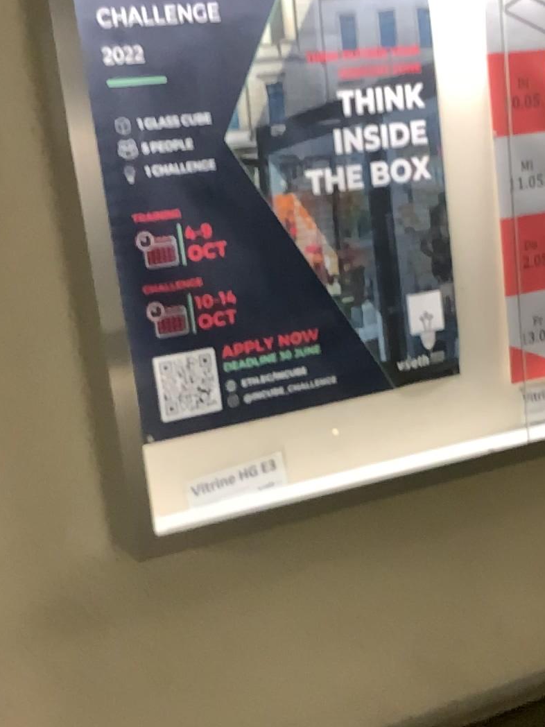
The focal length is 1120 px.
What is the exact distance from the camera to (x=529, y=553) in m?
2.99

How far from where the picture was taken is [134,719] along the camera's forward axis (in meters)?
2.56

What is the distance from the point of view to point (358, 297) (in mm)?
2636

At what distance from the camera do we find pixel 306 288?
2.58m

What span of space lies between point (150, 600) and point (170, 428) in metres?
0.40

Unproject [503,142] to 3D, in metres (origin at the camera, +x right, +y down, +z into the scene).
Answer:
(0.57, -0.55, 2.76)

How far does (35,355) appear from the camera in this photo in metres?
2.37

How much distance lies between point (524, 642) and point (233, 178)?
1508mm

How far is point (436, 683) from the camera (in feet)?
9.54

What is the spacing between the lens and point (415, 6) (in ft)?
8.55

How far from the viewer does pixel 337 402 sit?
8.68 feet

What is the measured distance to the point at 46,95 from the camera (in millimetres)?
2277

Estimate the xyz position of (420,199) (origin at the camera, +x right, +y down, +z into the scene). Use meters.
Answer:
(0.35, -0.39, 2.67)

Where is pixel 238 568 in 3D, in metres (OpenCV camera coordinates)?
(-0.08, 0.49, 2.63)

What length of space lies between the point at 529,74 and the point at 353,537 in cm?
123
